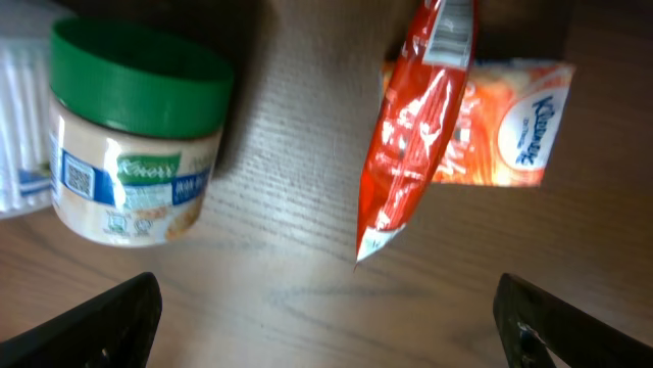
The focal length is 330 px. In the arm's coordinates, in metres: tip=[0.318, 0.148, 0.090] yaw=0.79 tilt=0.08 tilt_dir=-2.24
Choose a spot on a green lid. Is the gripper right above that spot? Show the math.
Green lid: at (137, 80)
Where the gripper would land: (338, 167)
Gap right in the image ≈ -0.068 m
Gap up in the image ≈ 0.055 m
Image right, in the arm's axes = (cos(yaw), sin(yaw)) = (cos(0.79), sin(0.79)) = (0.704, 0.710)
Image up, in the arm's axes = (-sin(yaw), cos(yaw)) = (-0.710, 0.704)
Move = gap right × image right + gap up × image up = -0.068 × (0.704, 0.710) + 0.055 × (-0.710, 0.704) = (-0.087, -0.010) m
Target = tip + move = (0.318, 0.148) + (-0.087, -0.010) = (0.231, 0.138) m
Distance to move = √((-0.087)² + (-0.010)²) = 0.088 m
Lined up (within 0.02 m)? 0.088 ≥ 0.02, so no
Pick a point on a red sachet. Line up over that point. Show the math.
Red sachet: at (415, 123)
Where the gripper would land: (338, 167)
Gap right in the image ≈ 0.031 m
Gap up in the image ≈ 0.039 m
Image right, in the arm's axes = (cos(yaw), sin(yaw)) = (cos(0.79), sin(0.79)) = (0.704, 0.710)
Image up, in the arm's axes = (-sin(yaw), cos(yaw)) = (-0.710, 0.704)
Move = gap right × image right + gap up × image up = 0.031 × (0.704, 0.710) + 0.039 × (-0.710, 0.704) = (-0.006, 0.049) m
Target = tip + move = (0.318, 0.148) + (-0.006, 0.049) = (0.312, 0.197) m
Distance to move = √((-0.006)² + 0.049²) = 0.049 m
Lined up before moving (within 0.02 m)? 0.049 ≥ 0.02, so no
